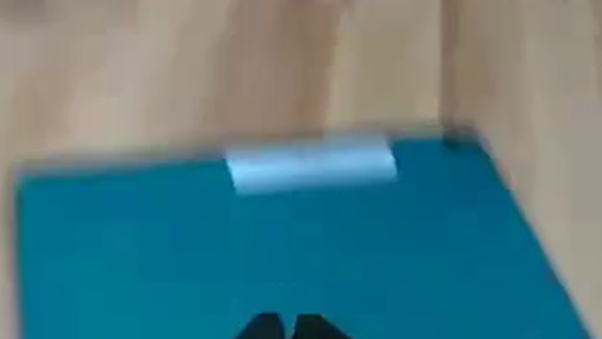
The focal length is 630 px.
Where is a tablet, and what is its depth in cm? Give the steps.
Pixel: (287, 258)
Opposite edges: (21, 322), (548, 262)
Apparent span = √((548 − 21)² + (322 − 262)²) = 530 px
Physical span ≈ 19.4 cm
Distance = focal length × physical span / apparent span = 630 × 19.4 / 530 = 23.1 cm
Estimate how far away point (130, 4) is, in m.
0.284
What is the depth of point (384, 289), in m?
0.225
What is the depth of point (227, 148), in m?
0.249
